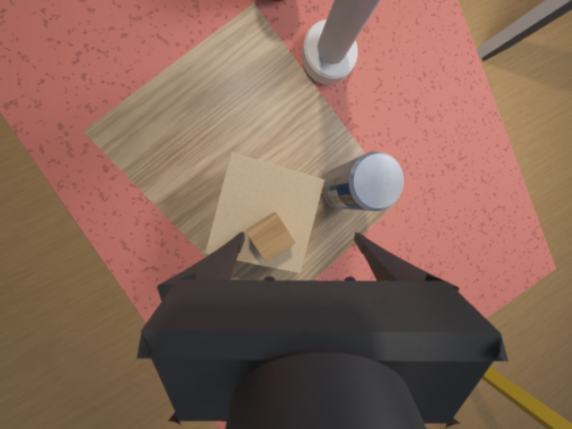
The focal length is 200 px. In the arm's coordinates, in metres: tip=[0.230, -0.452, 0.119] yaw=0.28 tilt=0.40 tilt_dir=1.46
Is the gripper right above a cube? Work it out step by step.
Cube: pixel (270, 236)
Spot straight below the gripper: (282, 223)
Gap right in the picture ≈ -0.018 m
Gap up in the picture ≈ -0.011 m
Picture right, in the arm's axes = (cos(yaw), sin(yaw)) = (cos(0.28), sin(0.28)) = (0.961, 0.276)
Picture up, in the arm's axes = (-sin(yaw), cos(yaw)) = (-0.276, 0.961)
Move = gap right × picture right + gap up × picture up = -0.018 × (0.961, 0.276) + (-0.011) × (-0.276, 0.961) = (-0.014, -0.016) m
Target = tip + move = (0.230, -0.452) + (-0.014, -0.016) = (0.216, -0.468) m
Distance to move = √((-0.014)² + (-0.016)²) = 0.021 m
Lined up (within 0.02 m)? 0.021 ≥ 0.02, so no
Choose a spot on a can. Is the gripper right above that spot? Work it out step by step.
Can: pixel (365, 183)
Spot straight below the gripper: (282, 223)
Gap right in the picture ≈ 0.097 m
Gap up in the picture ≈ 0.049 m
Picture right, in the arm's axes = (cos(yaw), sin(yaw)) = (cos(0.28), sin(0.28)) = (0.961, 0.276)
Picture up, in the arm's axes = (-sin(yaw), cos(yaw)) = (-0.276, 0.961)
Move = gap right × picture right + gap up × picture up = 0.097 × (0.961, 0.276) + 0.049 × (-0.276, 0.961) = (0.080, 0.074) m
Target = tip + move = (0.230, -0.452) + (0.080, 0.074) = (0.310, -0.378) m
Distance to move = √(0.080² + 0.074²) = 0.109 m
Lined up (within 0.02 m)? 0.109 ≥ 0.02, so no
